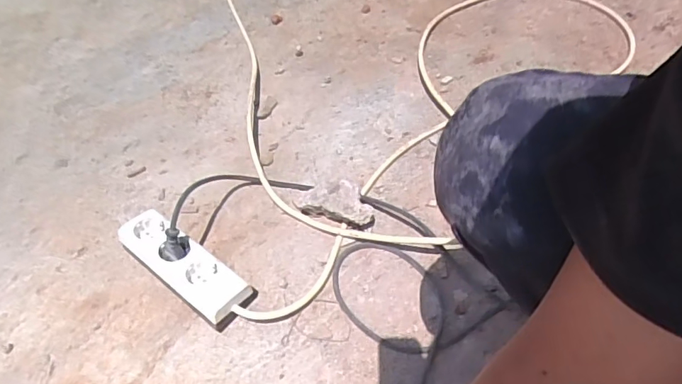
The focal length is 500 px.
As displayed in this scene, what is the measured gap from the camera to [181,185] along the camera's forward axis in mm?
743

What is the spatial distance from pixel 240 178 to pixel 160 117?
230mm

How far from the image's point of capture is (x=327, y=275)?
62.3 centimetres

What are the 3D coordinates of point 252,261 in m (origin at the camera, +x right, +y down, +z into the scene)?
(-0.115, 0.090, 0.648)

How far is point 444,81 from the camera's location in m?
0.838

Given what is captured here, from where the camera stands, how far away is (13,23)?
3.460ft

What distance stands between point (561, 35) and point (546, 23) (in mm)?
41

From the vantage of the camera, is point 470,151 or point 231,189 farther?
point 231,189

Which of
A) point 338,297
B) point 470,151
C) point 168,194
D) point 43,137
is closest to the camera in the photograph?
point 470,151

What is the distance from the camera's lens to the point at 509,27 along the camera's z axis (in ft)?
2.992

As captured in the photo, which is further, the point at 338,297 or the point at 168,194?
the point at 168,194

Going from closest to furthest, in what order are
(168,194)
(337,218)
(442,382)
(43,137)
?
(442,382) → (337,218) → (168,194) → (43,137)

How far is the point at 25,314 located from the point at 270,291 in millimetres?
311

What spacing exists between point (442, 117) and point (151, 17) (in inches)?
25.90

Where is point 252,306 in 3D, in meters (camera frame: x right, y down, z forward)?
(-0.108, 0.140, 0.609)

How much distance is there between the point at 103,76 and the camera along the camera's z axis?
921 millimetres

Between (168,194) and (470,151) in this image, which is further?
(168,194)

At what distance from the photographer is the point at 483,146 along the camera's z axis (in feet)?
0.812

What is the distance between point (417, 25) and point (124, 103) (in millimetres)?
551

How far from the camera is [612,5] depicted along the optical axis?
954mm

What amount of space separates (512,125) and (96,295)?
0.580 meters

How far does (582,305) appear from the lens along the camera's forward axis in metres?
0.193

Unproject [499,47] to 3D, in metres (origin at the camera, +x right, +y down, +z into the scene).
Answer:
(0.281, -0.257, 0.881)
